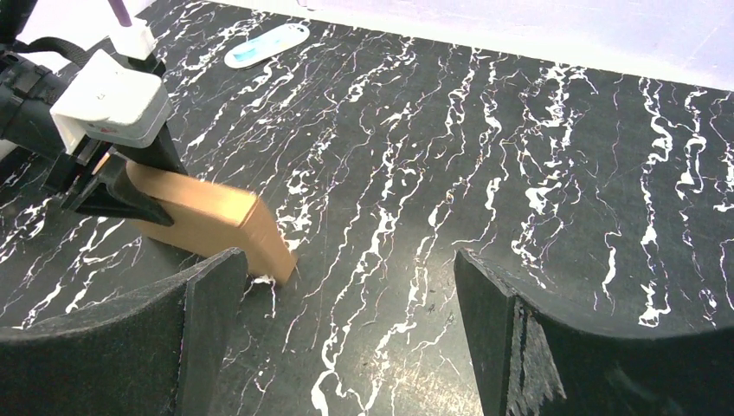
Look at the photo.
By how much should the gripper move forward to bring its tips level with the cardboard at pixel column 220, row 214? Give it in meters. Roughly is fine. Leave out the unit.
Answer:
0.12
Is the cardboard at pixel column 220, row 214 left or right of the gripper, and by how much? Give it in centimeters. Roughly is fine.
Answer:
11 left
